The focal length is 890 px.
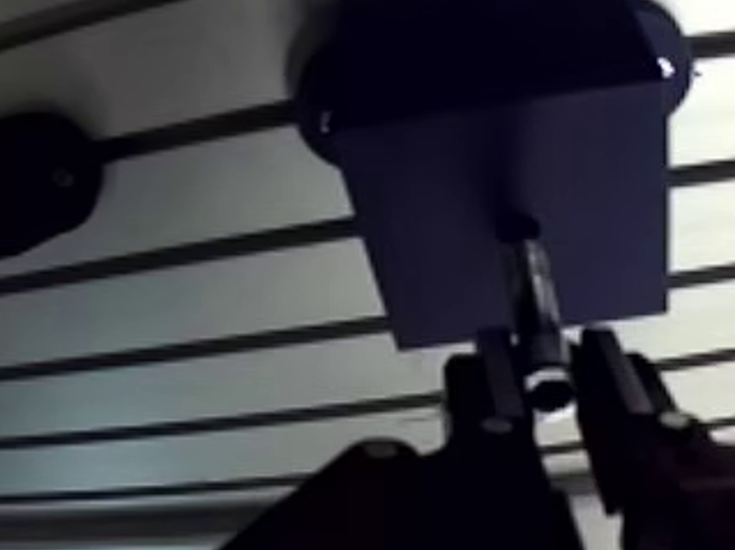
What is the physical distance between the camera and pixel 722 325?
33.2 centimetres

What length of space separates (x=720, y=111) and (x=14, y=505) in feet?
1.318

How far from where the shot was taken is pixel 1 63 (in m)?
0.257

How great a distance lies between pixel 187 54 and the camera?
0.839 ft

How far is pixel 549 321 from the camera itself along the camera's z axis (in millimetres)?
179

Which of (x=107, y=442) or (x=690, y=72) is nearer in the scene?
(x=690, y=72)

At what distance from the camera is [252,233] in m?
0.315

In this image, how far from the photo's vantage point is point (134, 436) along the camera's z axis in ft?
1.307

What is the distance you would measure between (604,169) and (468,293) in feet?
0.161

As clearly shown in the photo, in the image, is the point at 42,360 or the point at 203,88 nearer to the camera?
the point at 203,88

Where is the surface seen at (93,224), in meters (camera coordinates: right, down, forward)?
(-0.098, -0.018, 0.305)

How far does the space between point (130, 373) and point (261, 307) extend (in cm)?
7.3

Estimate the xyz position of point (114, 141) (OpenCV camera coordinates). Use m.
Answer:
(-0.085, -0.045, 0.287)

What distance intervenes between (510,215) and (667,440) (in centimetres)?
8.6

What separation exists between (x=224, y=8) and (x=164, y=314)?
0.135 m

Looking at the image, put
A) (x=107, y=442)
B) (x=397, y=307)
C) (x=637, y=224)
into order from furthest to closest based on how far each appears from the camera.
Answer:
(x=107, y=442) > (x=397, y=307) > (x=637, y=224)

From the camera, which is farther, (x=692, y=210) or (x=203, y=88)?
(x=692, y=210)

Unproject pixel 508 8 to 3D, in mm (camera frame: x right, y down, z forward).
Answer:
(35, -67, 212)

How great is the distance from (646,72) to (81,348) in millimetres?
259

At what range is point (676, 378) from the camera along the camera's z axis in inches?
14.08

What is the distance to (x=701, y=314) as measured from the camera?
1.078 ft

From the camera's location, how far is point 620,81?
0.180 metres

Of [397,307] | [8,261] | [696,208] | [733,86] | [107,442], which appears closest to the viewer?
[397,307]
